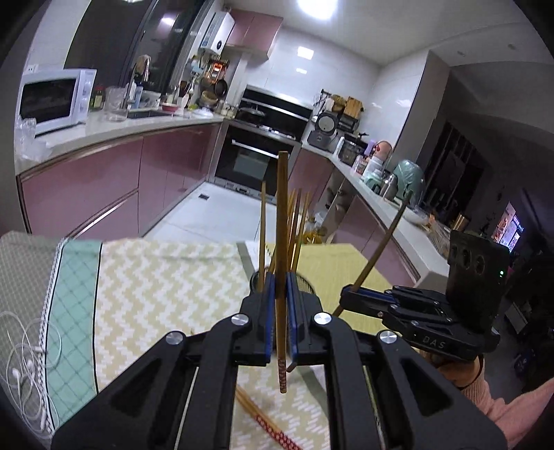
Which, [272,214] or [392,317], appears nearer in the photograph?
[392,317]

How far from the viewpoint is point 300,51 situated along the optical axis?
212.0 cm

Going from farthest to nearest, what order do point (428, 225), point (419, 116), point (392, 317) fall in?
point (419, 116), point (428, 225), point (392, 317)

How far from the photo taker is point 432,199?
292.9 centimetres

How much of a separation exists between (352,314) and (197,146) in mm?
1849

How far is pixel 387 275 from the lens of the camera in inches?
28.99

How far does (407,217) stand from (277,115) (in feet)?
6.810

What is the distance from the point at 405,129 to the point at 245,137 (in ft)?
5.365

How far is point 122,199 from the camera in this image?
895 millimetres

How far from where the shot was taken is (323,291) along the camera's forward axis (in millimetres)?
429

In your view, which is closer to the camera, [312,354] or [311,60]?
[312,354]

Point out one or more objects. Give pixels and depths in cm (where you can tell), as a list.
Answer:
- wooden chopstick (282, 221): 11.3 cm
- holder (306, 282)
- yellow-white zigzag cloth (166, 283): 30.3 cm

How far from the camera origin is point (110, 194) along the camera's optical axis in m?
0.771

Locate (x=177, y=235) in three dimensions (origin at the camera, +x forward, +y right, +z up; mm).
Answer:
(1472, -766, -90)

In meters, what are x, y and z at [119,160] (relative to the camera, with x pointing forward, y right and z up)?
(0.754, -0.741, 0.290)

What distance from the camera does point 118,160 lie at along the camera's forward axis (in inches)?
29.21

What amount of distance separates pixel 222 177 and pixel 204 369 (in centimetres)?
255.4

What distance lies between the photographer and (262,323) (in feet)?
0.260
